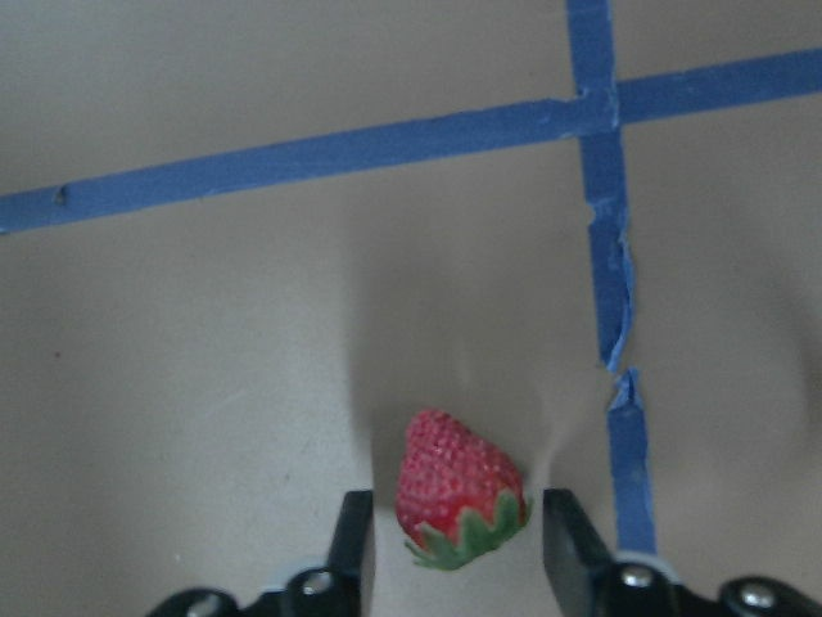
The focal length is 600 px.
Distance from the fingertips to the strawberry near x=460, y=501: 3.2cm.
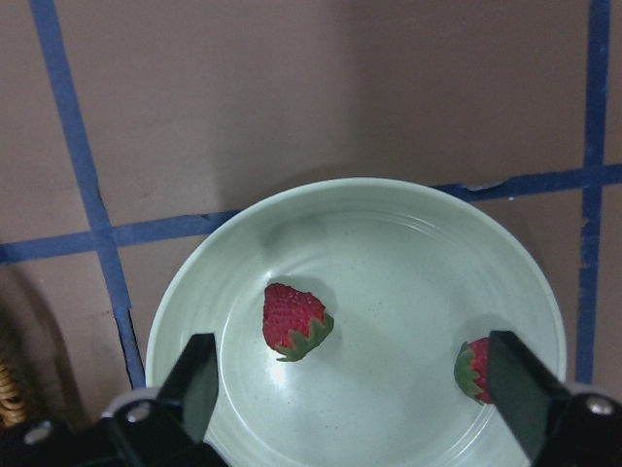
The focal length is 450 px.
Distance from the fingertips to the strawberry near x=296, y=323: 4.4cm.
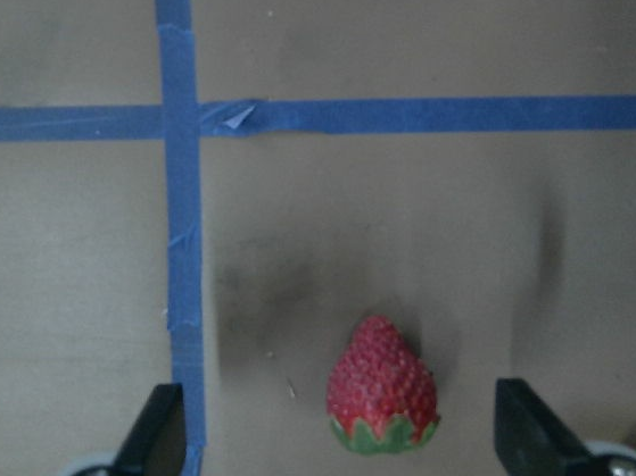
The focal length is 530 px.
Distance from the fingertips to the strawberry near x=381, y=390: 2.5cm.
